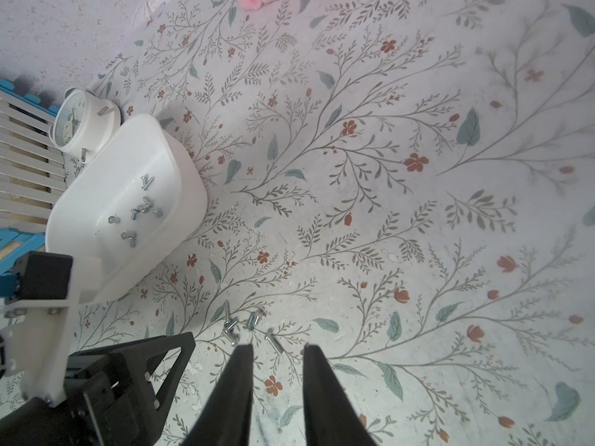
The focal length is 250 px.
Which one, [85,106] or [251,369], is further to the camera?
[85,106]

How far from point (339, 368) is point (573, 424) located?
0.514 ft

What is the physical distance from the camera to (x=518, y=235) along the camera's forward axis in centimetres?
21.4

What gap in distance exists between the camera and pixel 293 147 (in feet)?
0.962

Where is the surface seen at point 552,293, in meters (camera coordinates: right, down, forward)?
(0.187, 0.048, 0.202)

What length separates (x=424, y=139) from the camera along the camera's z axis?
24.7 cm

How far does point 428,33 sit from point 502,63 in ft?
0.240

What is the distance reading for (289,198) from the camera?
11.23 inches

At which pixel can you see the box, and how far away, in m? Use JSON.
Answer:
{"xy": [177, 181], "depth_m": 0.260}

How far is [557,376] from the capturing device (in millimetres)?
195

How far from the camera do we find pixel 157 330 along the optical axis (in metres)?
0.320

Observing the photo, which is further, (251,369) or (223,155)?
(223,155)

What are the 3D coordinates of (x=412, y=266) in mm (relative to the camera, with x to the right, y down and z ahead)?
(102, 36, 235)

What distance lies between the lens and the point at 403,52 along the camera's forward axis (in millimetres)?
267

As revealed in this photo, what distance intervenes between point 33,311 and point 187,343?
0.122 m

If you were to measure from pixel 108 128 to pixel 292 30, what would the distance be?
32.9cm

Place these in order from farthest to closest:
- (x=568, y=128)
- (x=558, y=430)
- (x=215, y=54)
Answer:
(x=215, y=54) > (x=568, y=128) > (x=558, y=430)

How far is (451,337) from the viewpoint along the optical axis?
218mm
